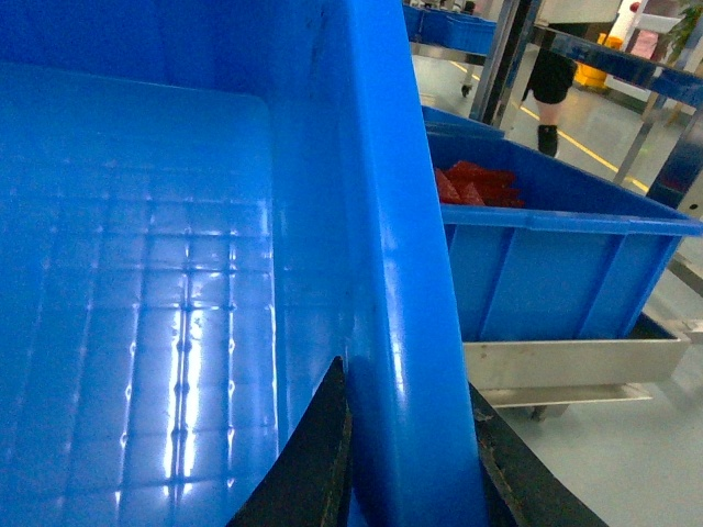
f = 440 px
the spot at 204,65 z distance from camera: 26.6 centimetres
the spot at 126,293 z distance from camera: 22.5 centimetres
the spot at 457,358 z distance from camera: 7.8 centimetres
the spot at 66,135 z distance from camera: 25.1 centimetres
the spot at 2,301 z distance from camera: 21.0 centimetres
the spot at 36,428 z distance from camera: 19.2 centimetres
